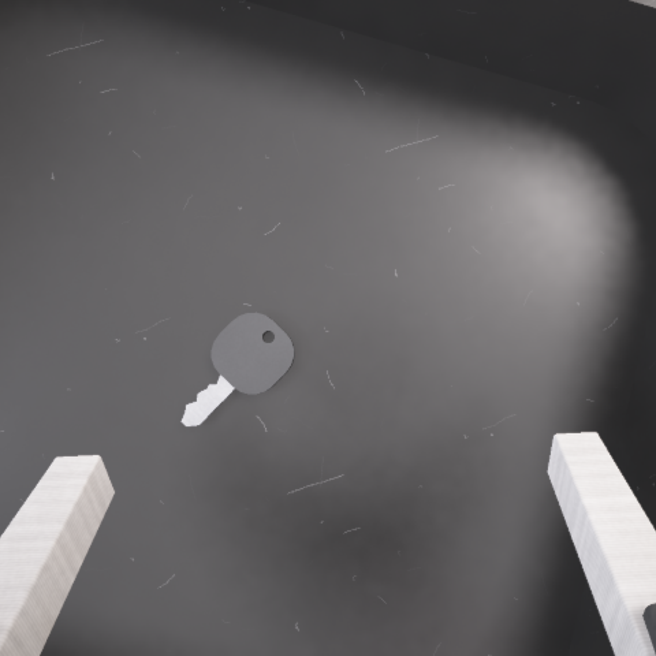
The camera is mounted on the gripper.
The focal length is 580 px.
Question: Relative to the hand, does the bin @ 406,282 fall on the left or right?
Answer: Right.

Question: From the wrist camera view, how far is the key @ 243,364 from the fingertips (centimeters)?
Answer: 7.5 cm.

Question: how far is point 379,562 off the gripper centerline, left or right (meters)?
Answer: Right by 0.010 m.

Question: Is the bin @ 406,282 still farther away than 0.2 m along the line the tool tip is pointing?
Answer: No.

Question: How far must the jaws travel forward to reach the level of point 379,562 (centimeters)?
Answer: 3.0 cm.

